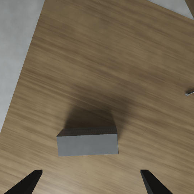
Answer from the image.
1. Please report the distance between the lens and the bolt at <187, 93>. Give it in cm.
24.2 cm
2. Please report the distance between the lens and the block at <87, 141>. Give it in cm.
23.0 cm
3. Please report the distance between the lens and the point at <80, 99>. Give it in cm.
26.0 cm
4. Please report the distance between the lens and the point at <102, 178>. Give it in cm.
27.5 cm
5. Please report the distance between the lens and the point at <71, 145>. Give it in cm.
23.2 cm
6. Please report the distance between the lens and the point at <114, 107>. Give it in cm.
25.8 cm
